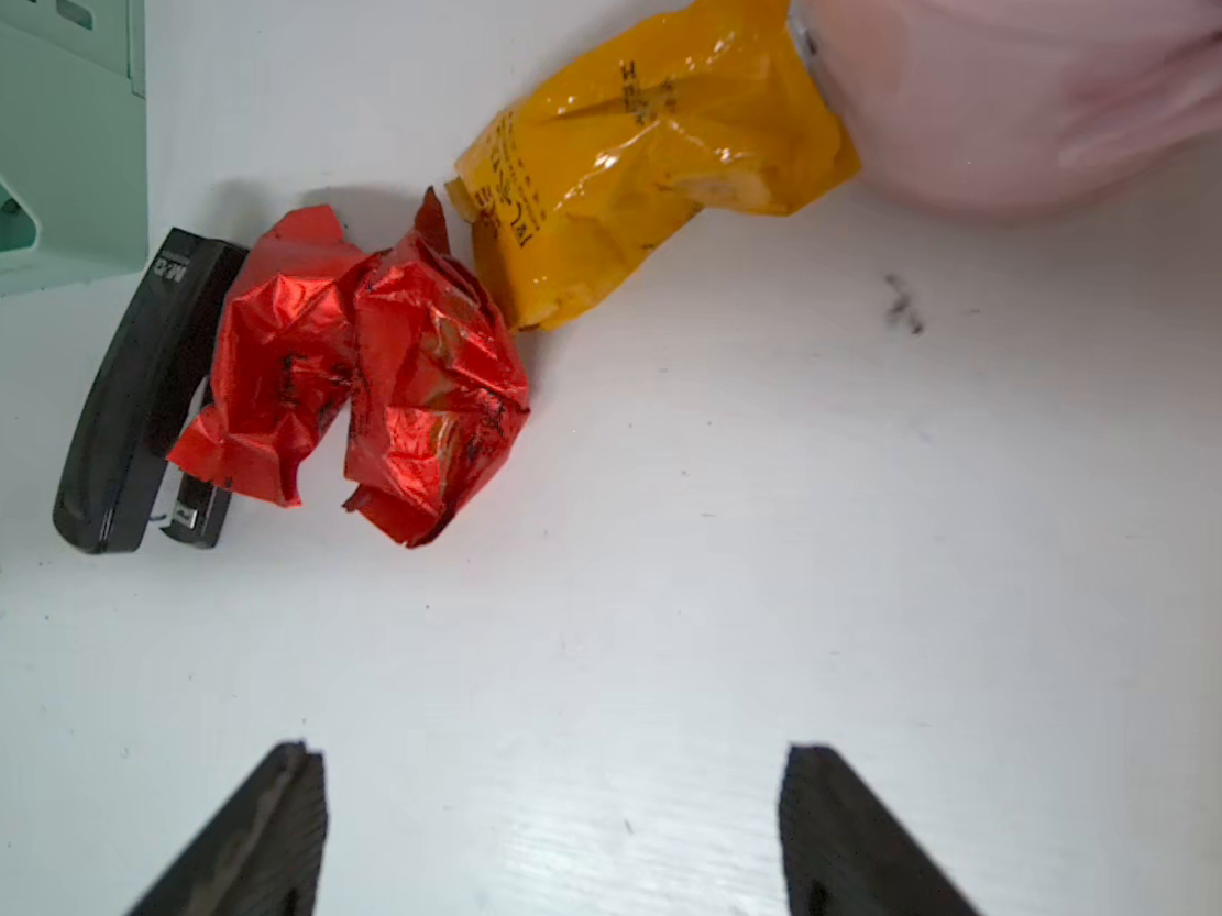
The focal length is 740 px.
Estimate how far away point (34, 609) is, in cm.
29.7
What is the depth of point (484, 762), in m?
0.22
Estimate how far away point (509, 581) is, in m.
0.22
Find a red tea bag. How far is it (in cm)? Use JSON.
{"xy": [439, 371], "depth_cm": 20.2}
